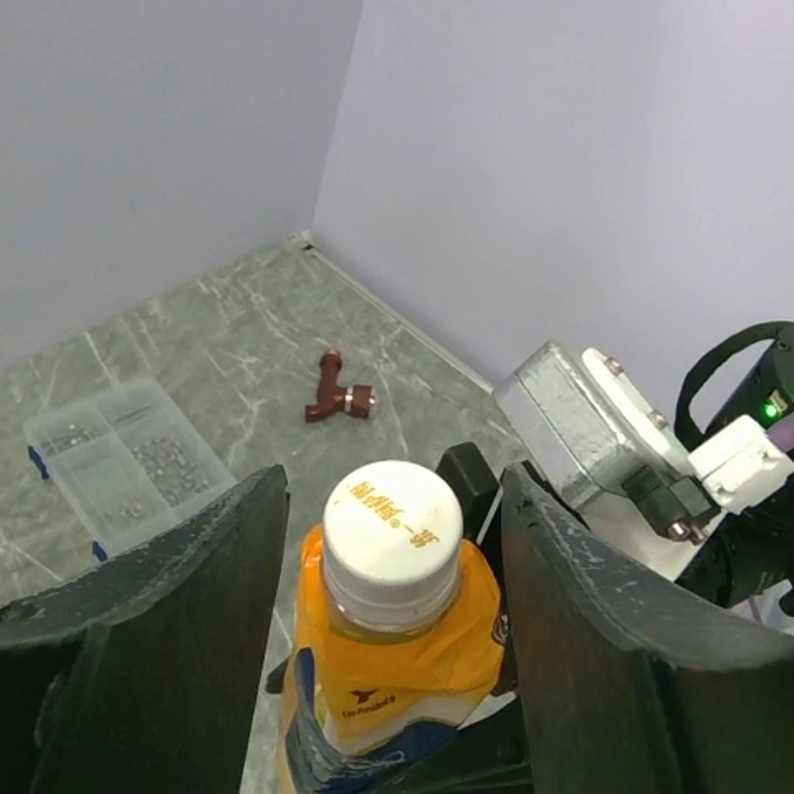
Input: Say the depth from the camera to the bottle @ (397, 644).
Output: Approximately 15.6 cm
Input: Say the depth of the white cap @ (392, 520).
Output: Approximately 13.9 cm
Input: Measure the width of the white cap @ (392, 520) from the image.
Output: Approximately 2.6 cm
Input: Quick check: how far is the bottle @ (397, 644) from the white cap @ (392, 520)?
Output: Approximately 3.5 cm
